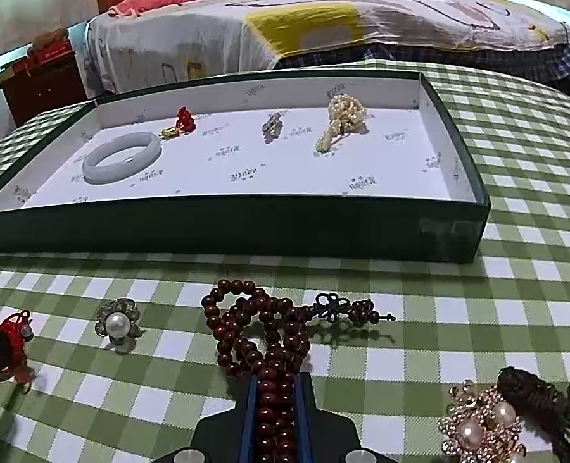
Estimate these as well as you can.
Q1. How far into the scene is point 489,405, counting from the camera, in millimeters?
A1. About 107 mm from the camera.

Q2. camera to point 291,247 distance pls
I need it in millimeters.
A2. Maybe 187 mm.

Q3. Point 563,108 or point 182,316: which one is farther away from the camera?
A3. Point 563,108 is the farther one.

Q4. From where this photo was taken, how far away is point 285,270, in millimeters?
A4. 183 mm or so.

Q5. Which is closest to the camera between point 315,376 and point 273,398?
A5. Point 273,398 is in front.

